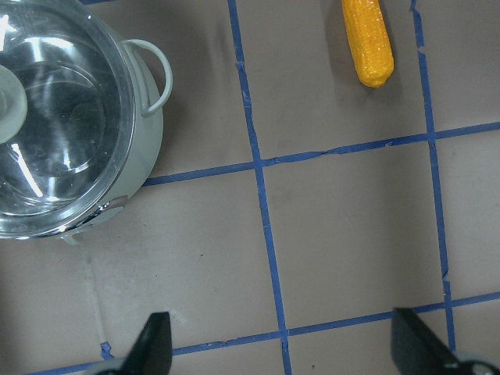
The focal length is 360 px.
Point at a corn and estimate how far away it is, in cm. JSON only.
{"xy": [367, 40], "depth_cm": 43.3}
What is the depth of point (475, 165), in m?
0.489
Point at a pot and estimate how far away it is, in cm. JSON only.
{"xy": [71, 117], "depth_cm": 41.7}
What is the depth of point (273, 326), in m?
0.498
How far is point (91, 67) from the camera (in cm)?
40.9
